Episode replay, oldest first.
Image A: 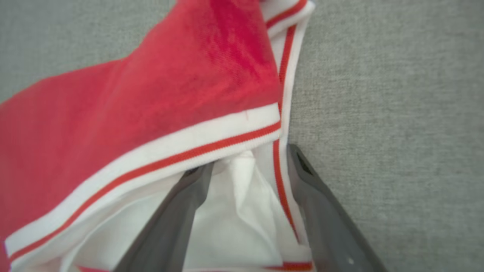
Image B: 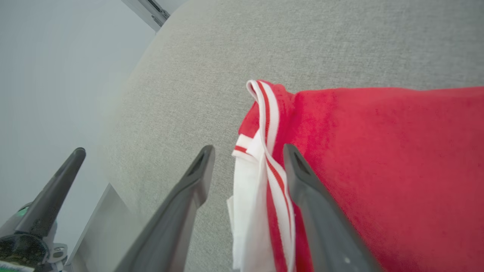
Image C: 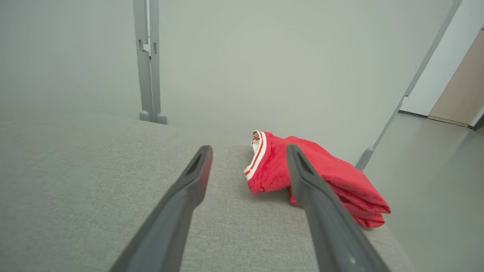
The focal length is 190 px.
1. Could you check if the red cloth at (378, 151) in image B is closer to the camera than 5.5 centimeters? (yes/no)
No
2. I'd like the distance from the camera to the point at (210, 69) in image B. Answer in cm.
I'd estimate 26.3 centimeters.
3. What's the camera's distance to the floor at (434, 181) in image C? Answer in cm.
I'd say 160.8 centimeters.
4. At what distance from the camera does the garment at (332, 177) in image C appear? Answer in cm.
25.1 centimeters.
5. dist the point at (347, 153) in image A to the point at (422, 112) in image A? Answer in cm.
roughly 3.6 centimeters
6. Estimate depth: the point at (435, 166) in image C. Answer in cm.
Close to 183.4 centimeters.
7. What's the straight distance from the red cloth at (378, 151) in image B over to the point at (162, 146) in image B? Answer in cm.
They're about 25.0 centimeters apart.
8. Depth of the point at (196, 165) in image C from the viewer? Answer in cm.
Its depth is about 9.2 centimeters.
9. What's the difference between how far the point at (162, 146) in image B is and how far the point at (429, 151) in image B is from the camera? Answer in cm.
The point at (162, 146) in image B is farther by 16.1 centimeters.
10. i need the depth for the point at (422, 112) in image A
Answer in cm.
7.8 centimeters, roughly.
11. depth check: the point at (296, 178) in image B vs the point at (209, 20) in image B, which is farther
The point at (209, 20) in image B is the more distant one.
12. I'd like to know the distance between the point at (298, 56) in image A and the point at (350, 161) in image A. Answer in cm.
That's roughly 5.5 centimeters.
